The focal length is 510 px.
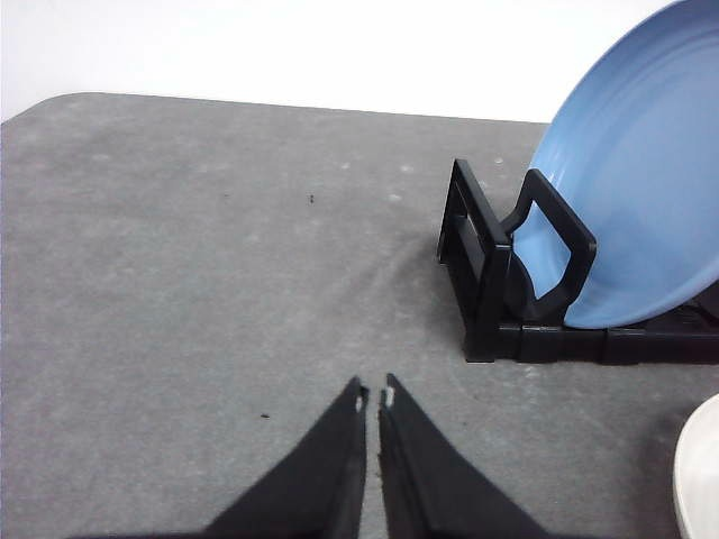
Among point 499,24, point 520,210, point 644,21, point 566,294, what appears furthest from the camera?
point 499,24

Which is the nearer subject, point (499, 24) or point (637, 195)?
point (637, 195)

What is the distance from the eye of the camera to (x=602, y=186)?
0.345 meters

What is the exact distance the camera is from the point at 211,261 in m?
0.367

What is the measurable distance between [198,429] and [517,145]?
508 millimetres

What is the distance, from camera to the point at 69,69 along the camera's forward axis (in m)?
0.651

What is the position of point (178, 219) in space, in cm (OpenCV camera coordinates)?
(-15.8, -4.0, 41.2)

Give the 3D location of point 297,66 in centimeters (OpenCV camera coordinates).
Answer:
(-9.8, -25.9, 65.5)

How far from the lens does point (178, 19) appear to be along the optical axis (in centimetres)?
62.2

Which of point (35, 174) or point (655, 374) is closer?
point (655, 374)

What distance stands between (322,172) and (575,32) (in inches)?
15.05

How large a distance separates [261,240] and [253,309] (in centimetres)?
8.6

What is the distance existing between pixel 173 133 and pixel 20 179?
0.543 feet

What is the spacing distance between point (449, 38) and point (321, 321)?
47.0 cm

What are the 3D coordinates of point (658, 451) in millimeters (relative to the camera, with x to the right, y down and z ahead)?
(141, 91, 255)

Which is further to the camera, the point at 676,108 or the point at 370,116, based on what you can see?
the point at 370,116

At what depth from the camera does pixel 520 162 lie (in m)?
0.576

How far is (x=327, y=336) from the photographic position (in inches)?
12.17

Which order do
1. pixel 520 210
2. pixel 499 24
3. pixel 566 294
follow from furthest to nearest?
pixel 499 24 > pixel 520 210 > pixel 566 294

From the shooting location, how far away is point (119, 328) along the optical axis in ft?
0.990

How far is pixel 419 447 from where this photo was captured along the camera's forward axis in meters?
0.089

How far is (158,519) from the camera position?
209mm

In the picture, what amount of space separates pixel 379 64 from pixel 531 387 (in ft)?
1.644
